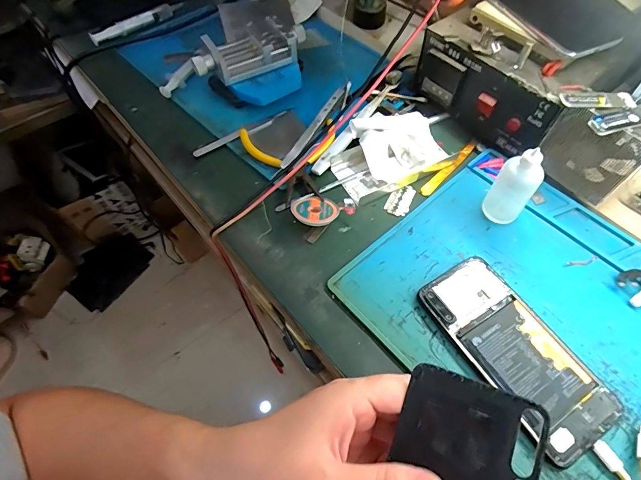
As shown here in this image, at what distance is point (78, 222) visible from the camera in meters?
1.09

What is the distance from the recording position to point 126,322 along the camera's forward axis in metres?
1.07

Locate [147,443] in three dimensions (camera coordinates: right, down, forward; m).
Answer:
(-0.106, 0.125, 0.237)

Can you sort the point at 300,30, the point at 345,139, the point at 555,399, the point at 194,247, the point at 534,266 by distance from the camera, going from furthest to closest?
the point at 194,247, the point at 300,30, the point at 345,139, the point at 534,266, the point at 555,399

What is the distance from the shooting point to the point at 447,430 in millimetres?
205

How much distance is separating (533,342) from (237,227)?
0.913ft

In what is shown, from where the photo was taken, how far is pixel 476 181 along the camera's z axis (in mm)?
395

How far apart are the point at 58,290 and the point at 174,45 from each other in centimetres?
93.5

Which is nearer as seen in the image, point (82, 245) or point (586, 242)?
point (586, 242)

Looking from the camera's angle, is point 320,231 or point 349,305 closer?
point 349,305

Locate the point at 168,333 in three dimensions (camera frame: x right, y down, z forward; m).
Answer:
(-0.420, 0.259, 1.067)

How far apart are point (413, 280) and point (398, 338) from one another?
0.06 meters

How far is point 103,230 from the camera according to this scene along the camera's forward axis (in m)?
1.17

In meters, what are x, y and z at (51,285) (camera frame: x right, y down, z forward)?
(-0.773, 0.130, 1.125)

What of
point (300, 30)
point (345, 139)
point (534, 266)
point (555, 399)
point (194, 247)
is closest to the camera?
point (555, 399)

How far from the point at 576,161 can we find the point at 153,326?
3.434ft

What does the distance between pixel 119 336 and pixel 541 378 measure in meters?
1.05

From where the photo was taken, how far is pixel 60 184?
1.19 meters

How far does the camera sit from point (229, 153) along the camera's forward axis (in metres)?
0.43

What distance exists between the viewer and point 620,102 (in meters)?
0.33

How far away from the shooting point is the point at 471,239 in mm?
357

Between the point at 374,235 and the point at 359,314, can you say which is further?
the point at 374,235

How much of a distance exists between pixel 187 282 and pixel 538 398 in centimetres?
104.4
